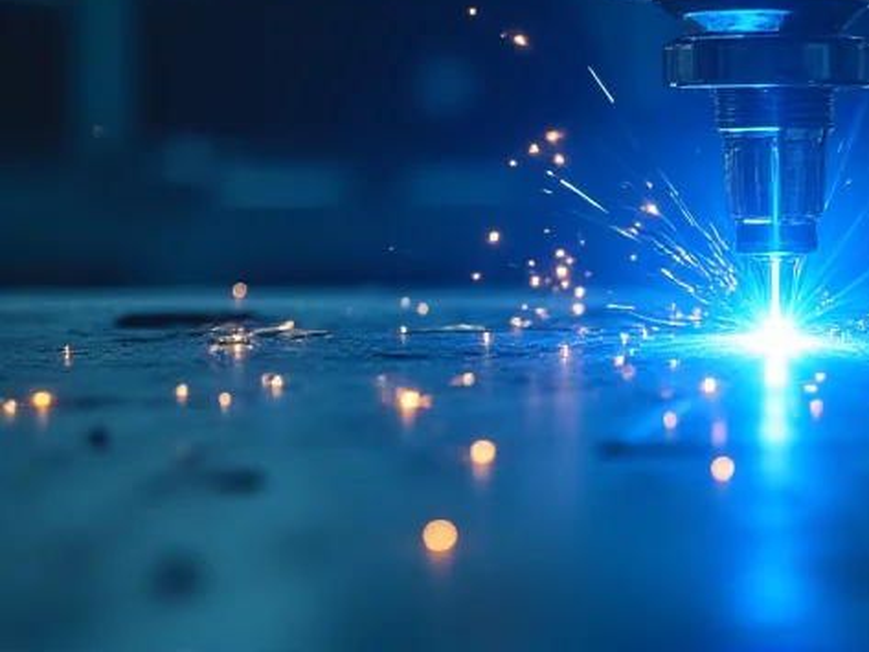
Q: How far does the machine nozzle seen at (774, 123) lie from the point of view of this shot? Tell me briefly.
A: Relative to the camera, the machine nozzle seen at (774, 123) sits at a depth of 76.6cm.
